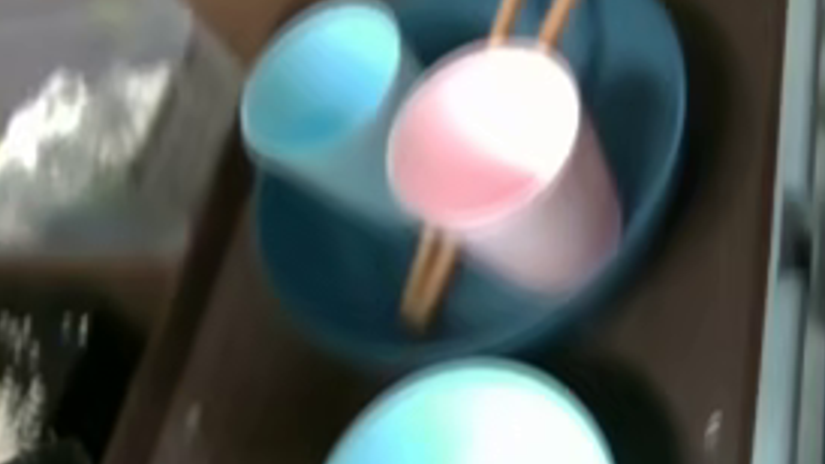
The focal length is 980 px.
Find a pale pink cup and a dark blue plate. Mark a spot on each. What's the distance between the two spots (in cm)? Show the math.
Pale pink cup: at (498, 170), depth ≈ 39.3 cm
Dark blue plate: at (338, 257), depth ≈ 44.1 cm
Offset in the image plane ≈ 8.5 cm
Depth offset = 44.1 - 39.3 = 4.8 cm
Distance = √(offset in the image plane² + depth offset²) = √(8.5² + 4.8²) = 9.8 cm
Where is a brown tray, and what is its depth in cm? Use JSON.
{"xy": [245, 405], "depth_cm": 44.2}
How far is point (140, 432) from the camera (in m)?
0.451
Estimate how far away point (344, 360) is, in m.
0.434
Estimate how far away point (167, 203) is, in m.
0.488
